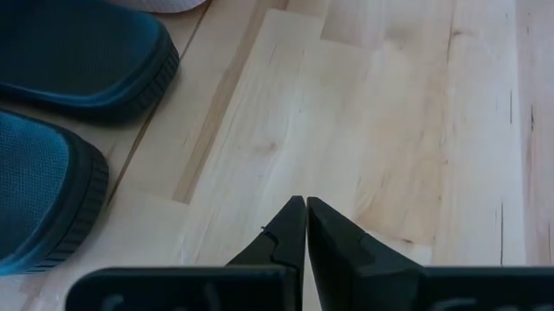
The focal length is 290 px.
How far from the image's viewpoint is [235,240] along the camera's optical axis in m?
0.150

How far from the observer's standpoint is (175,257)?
0.484 feet

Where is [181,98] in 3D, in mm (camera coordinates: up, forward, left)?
(37, 185, 62)

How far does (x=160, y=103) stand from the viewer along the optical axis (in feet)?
0.602

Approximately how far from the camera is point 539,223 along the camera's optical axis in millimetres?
151

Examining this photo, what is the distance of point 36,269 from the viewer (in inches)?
5.20

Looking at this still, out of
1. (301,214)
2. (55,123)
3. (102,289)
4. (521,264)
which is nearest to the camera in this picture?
(102,289)

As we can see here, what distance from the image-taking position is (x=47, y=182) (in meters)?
0.132

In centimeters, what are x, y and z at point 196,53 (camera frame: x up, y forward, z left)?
(7.1, 19.9, 5.6)

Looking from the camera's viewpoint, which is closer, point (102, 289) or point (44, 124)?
point (102, 289)

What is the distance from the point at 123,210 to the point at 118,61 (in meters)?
0.085

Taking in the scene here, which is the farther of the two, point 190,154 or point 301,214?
point 190,154

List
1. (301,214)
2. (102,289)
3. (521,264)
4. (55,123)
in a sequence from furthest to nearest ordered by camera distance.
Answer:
1. (55,123)
2. (521,264)
3. (301,214)
4. (102,289)

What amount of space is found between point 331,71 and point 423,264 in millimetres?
129

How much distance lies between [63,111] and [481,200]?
0.822 ft

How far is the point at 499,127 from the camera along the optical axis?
0.174 m

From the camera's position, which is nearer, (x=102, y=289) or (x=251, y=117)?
(x=102, y=289)

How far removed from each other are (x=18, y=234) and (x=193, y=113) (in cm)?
10.3

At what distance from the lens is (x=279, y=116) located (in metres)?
0.179

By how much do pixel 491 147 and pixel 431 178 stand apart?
0.045m

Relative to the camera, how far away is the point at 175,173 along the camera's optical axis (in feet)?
0.542

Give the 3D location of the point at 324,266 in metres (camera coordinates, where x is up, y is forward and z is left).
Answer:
(-0.031, 0.078, -0.013)

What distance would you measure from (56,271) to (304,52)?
19.4cm
